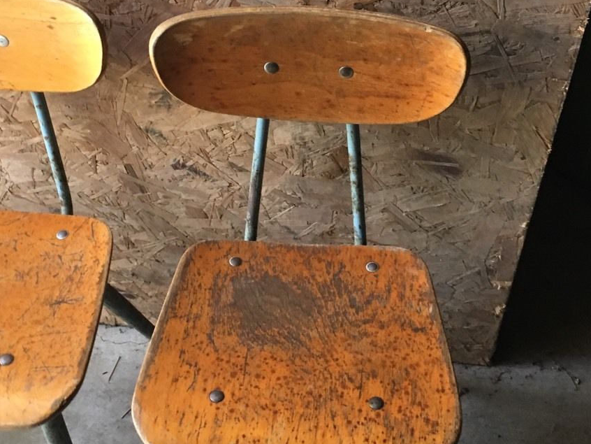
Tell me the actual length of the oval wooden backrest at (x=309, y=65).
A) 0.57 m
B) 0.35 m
B
